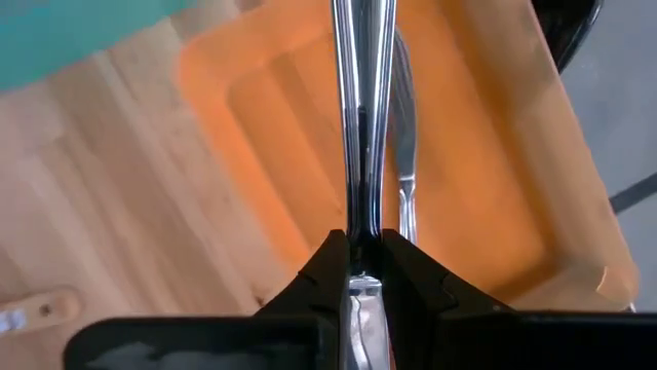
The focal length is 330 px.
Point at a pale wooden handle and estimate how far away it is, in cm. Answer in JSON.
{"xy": [44, 309], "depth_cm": 23.0}
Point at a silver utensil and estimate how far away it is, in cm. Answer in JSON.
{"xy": [363, 16], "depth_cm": 9.4}
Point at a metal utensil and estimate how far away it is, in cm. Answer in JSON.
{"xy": [402, 99], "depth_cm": 23.8}
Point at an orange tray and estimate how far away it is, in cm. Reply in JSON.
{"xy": [518, 226], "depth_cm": 26.2}
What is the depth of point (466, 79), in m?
0.24
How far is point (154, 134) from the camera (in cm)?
22.6
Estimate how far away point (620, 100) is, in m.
0.26
